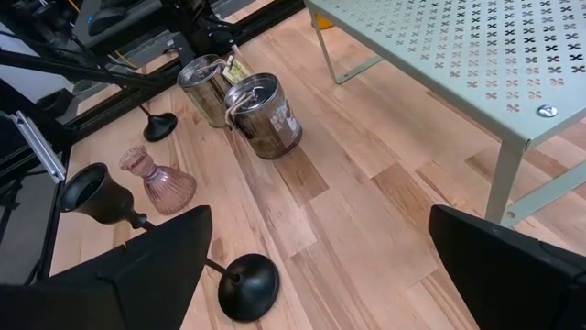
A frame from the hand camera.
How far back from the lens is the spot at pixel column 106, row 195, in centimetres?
16.7 cm
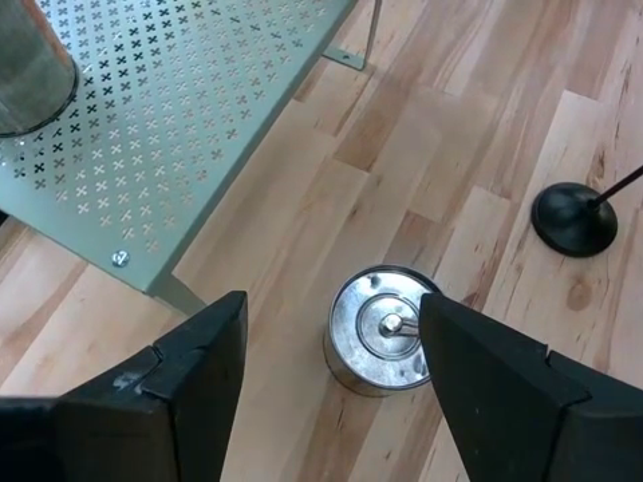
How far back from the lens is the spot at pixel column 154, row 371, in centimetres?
6.5 cm
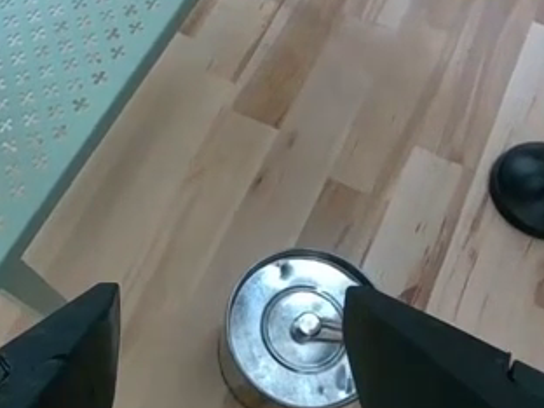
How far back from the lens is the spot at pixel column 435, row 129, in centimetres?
42.3 cm
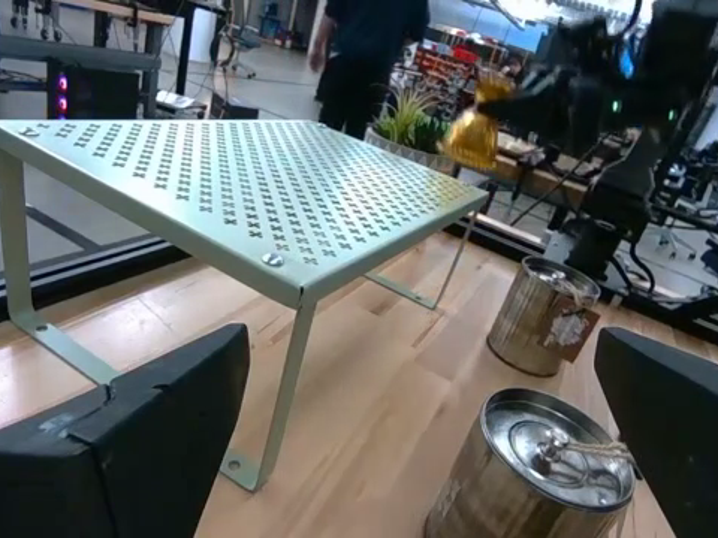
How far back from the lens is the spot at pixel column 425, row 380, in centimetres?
39.9 cm
